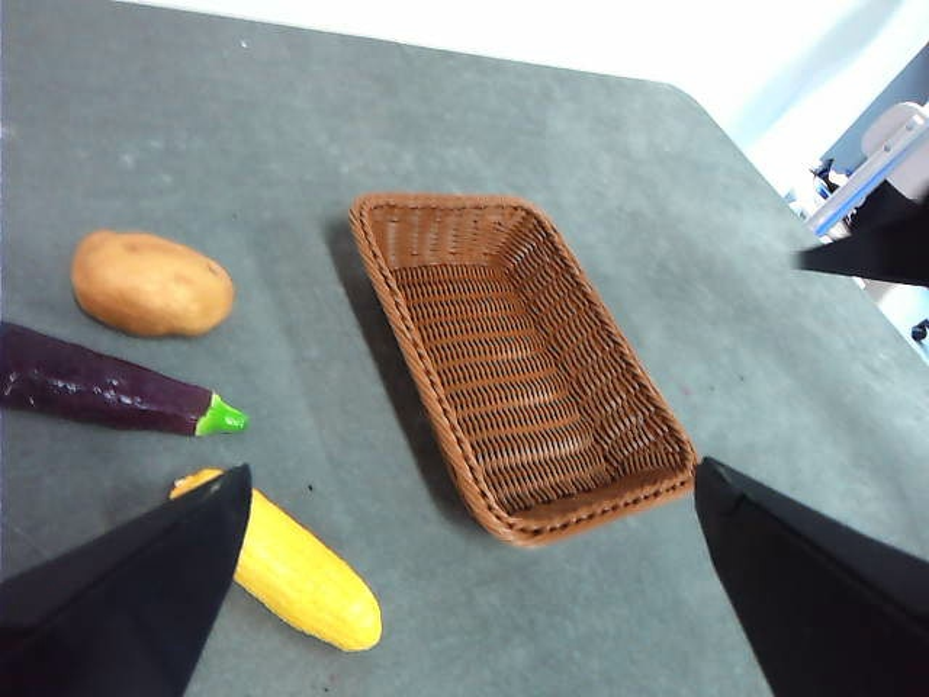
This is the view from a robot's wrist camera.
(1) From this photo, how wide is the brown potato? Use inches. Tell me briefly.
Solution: Probably around 2.4 inches.
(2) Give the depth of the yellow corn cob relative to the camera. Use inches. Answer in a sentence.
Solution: The depth is 13.5 inches.
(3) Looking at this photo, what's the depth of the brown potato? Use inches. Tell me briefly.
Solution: Somewhere near 15.6 inches.
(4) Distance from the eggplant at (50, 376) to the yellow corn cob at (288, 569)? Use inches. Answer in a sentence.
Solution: My estimate is 6.6 inches.
